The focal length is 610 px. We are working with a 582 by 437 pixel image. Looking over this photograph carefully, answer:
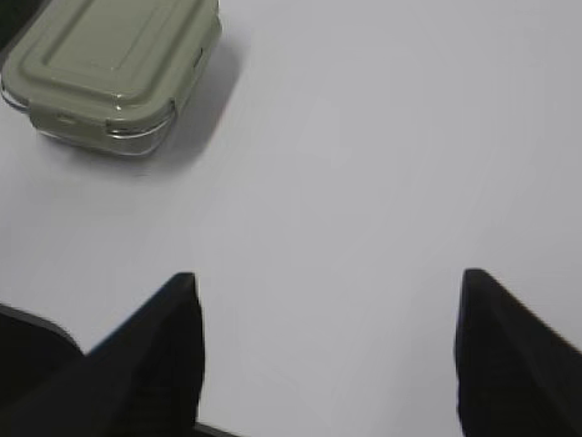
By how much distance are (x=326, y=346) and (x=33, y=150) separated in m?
0.224

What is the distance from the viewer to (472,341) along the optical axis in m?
0.109

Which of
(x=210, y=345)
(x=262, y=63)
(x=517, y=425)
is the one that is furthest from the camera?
(x=262, y=63)

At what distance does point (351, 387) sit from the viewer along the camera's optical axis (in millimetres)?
335

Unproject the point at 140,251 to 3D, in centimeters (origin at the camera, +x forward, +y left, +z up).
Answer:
(37.1, 8.8, -1.9)

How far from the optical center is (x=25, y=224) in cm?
37.6

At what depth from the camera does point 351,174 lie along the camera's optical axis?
412 mm

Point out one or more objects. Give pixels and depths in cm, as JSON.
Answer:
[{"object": "lunch box", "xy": [114, 38], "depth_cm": 38.4}]

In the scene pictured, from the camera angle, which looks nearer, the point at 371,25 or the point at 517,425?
the point at 517,425

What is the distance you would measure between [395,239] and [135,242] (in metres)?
0.159

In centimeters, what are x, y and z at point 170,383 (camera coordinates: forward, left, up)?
(9.9, 1.9, -2.6)

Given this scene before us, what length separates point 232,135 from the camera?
1.388 ft

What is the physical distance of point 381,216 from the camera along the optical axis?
395 mm

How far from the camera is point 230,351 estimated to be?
1.122 feet

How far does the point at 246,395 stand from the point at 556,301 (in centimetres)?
19.4

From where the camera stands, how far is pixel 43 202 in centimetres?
38.4

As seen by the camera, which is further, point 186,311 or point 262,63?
point 262,63

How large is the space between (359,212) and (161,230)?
0.405 feet
